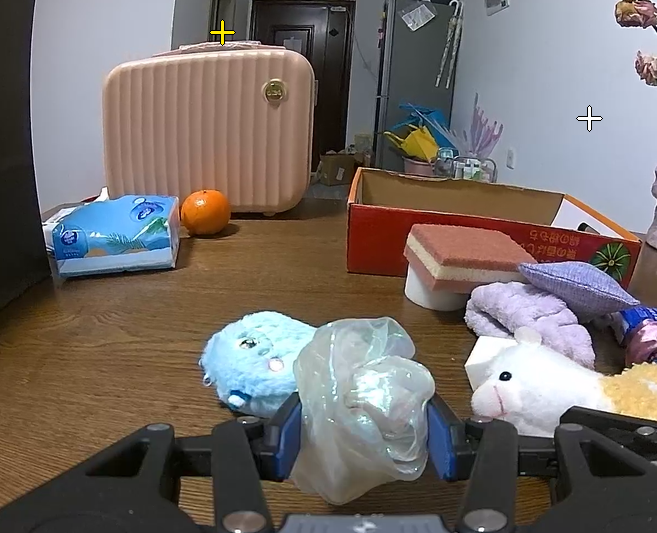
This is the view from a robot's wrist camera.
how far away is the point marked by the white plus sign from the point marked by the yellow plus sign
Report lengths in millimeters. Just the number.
3505

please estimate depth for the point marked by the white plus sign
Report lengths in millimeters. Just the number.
1148

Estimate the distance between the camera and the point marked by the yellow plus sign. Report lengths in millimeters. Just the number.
3474

